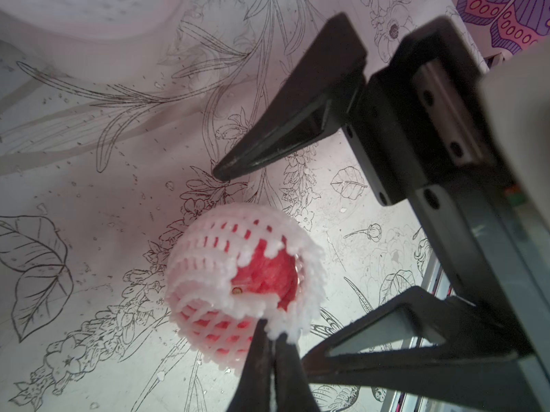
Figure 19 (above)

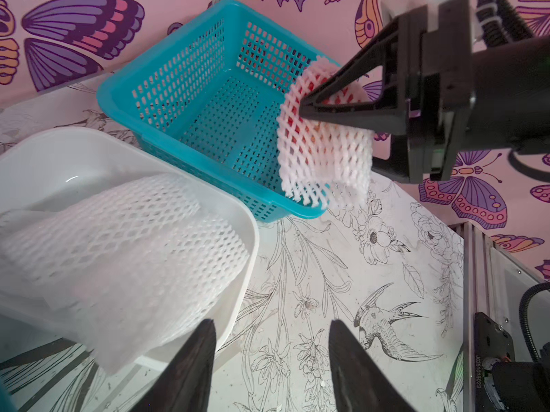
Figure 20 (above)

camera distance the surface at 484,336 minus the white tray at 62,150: 0.147m
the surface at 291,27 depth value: 0.476m
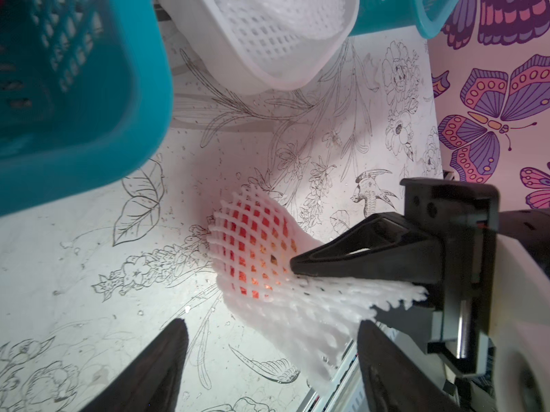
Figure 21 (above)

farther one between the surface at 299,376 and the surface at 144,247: the surface at 299,376
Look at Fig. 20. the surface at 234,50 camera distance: 0.450m
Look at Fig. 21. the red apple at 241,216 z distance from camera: 0.174m
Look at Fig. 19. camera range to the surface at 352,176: 0.245m
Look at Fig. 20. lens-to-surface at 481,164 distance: 0.461m
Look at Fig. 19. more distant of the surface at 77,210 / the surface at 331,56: the surface at 77,210
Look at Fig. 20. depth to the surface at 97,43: 0.353m
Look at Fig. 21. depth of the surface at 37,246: 0.142m
